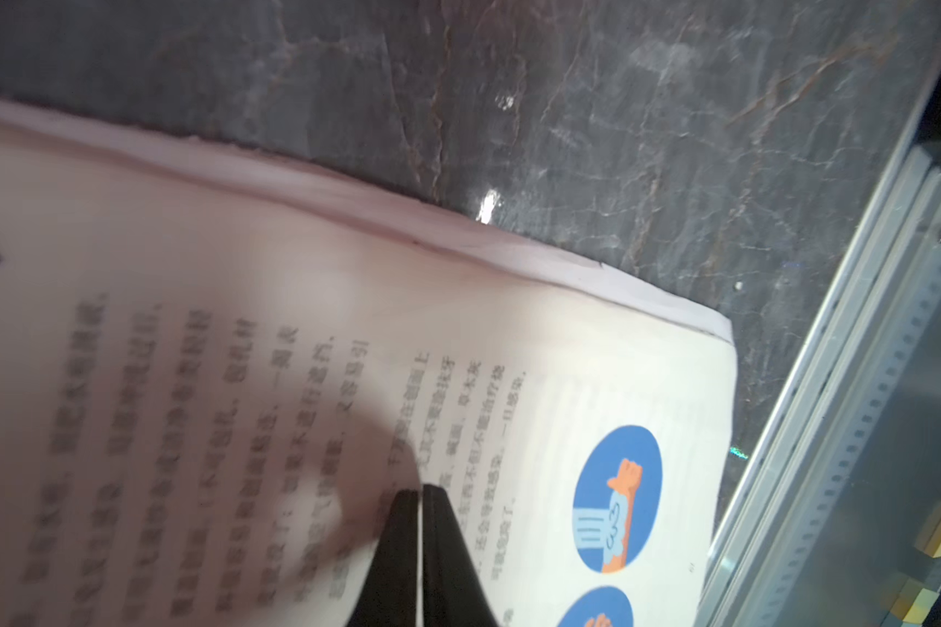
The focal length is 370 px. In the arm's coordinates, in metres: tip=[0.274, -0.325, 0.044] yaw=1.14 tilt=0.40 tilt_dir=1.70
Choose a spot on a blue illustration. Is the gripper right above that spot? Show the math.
Blue illustration: pixel (619, 481)
Where the gripper would land: (409, 476)
Offset right in the picture ≈ 0.076 m
Offset up in the picture ≈ -0.020 m
Picture right, in the arm's axes = (cos(yaw), sin(yaw)) = (cos(1.14), sin(1.14)) = (0.418, 0.909)
Picture up, in the arm's axes = (-sin(yaw), cos(yaw)) = (-0.909, 0.418)
Move = offset right × picture right + offset up × picture up = 0.076 × (0.418, 0.909) + (-0.020) × (-0.909, 0.418) = (0.050, 0.061) m
New position = tip + move = (0.274, -0.325) + (0.050, 0.061) = (0.324, -0.264) m
Length of the move = √(0.050² + 0.061²) = 0.079 m
Lined up (within 0.02 m)? 0.079 ≥ 0.02, so no
